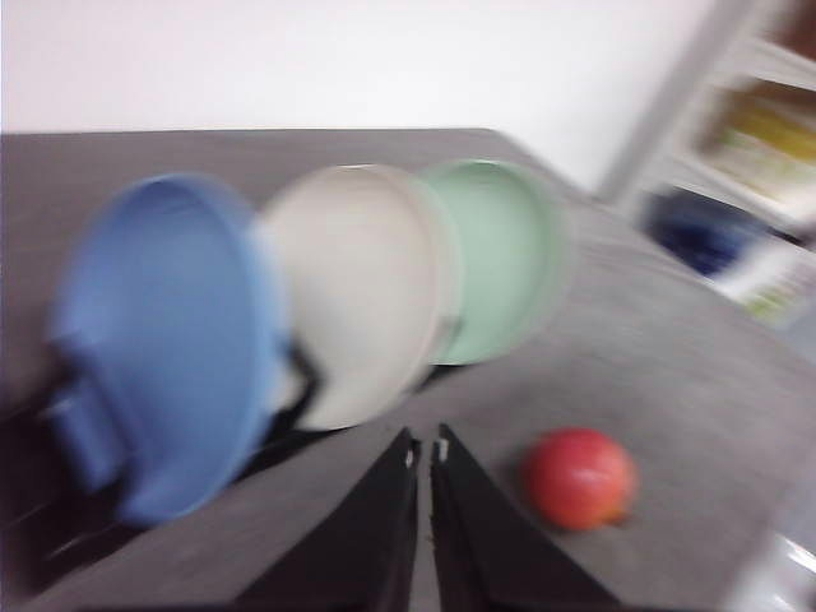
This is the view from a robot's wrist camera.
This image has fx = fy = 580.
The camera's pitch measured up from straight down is 53 deg.
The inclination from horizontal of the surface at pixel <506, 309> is 58 deg.
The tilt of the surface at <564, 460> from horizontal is 44 deg.
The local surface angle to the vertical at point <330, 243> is 28 deg.
